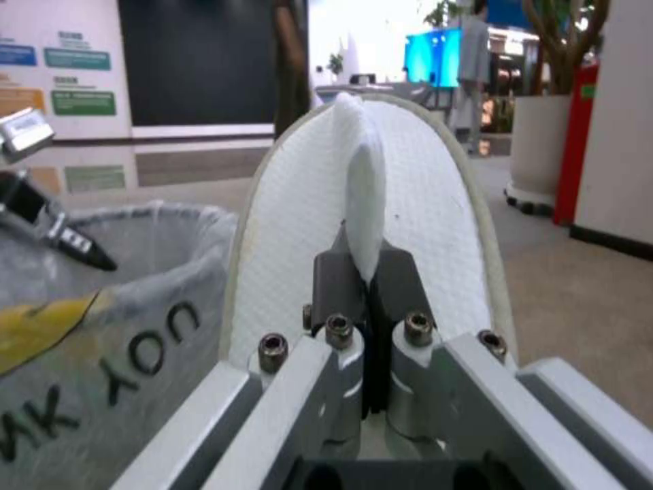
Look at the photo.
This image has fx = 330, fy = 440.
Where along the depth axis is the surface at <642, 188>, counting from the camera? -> 119.6 centimetres
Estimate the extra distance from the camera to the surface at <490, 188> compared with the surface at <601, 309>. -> 126.4 centimetres
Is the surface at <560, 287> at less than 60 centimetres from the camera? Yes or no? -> no
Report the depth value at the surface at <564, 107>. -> 157.4 centimetres
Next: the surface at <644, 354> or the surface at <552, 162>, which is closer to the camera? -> the surface at <644, 354>
